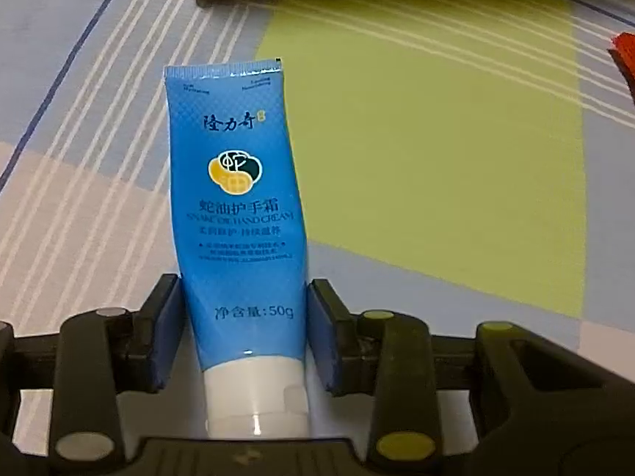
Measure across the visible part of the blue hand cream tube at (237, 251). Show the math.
True span ~ 3.8 cm
Edge pixels: (177, 256), (305, 247)
Span in pixels = sqrt((305 - 177)**2 + (256 - 247)**2) = 128 px
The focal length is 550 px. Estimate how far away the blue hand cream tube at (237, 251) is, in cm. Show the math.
Distance = focal length * true span / span in pixels = 550 * 3.8 / 128 = 16.3 cm
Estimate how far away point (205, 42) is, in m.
0.22
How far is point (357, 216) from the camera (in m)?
0.19
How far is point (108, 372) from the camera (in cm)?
8.1
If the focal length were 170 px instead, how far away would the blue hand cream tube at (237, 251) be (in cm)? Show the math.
Distance = focal length * true span / span in pixels = 170 * 3.8 / 128 = 5.0 cm
